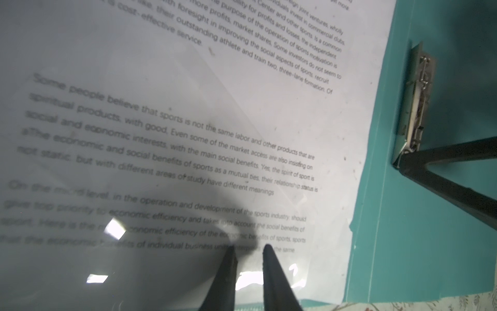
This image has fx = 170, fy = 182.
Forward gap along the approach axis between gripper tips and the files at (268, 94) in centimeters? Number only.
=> 4.7
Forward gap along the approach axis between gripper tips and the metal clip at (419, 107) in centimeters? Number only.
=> 8.5
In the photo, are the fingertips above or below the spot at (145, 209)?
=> below
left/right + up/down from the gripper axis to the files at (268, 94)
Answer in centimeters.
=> right by 1.3; up by 7.2
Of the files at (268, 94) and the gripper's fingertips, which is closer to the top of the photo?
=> the files at (268, 94)
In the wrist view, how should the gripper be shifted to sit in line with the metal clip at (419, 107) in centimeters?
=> right by 14.6; up by 5.6
